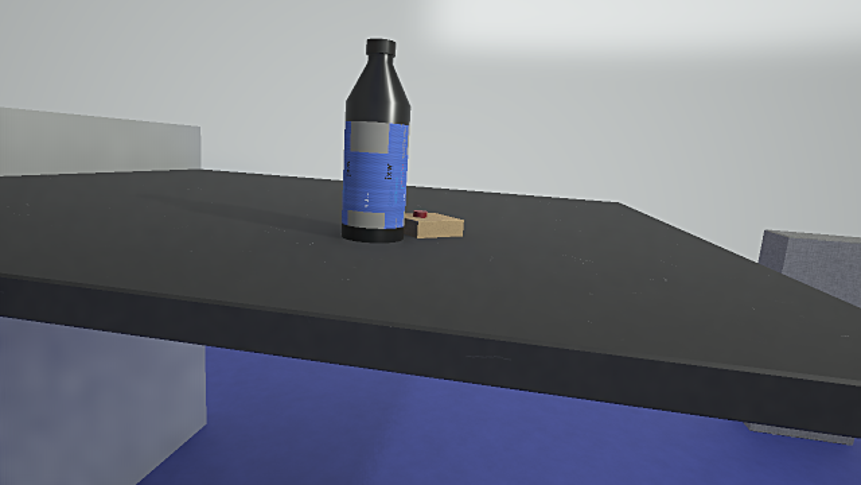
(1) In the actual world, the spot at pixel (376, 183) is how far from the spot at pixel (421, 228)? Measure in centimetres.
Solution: 8.2
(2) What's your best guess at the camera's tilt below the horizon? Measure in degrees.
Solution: 11
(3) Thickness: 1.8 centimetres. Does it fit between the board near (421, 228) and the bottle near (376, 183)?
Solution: no
